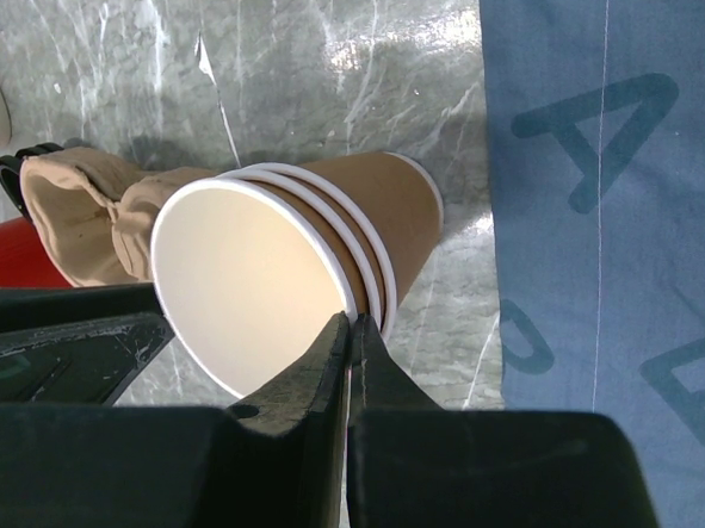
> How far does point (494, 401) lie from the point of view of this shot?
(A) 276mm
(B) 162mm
(A)
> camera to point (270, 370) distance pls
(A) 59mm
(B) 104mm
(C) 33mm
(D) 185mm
(D)
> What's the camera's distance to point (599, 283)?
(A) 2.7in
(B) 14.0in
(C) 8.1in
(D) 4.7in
(C)
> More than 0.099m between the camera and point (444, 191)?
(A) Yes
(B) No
(A)
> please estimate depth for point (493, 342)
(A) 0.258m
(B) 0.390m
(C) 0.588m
(A)
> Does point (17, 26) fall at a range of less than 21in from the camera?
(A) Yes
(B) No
(A)
